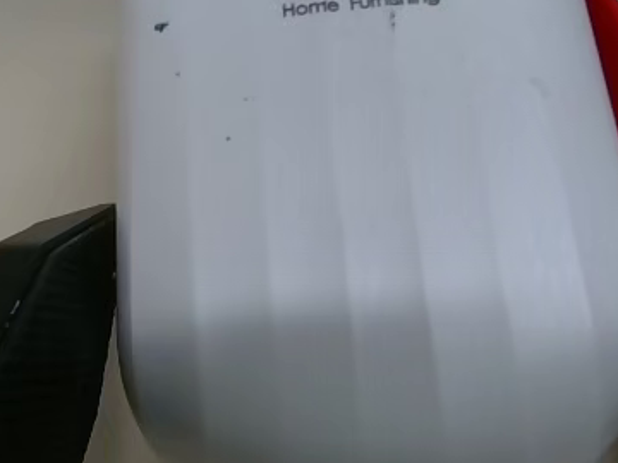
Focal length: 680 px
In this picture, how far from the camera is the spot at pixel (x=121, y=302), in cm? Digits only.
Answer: 7.3
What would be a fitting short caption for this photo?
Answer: Close-up of a scuffed, pale, ridged surface
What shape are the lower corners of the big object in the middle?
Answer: Rounded
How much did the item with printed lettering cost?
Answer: Can't tell from the photo
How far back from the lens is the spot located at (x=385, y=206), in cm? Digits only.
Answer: 7.2
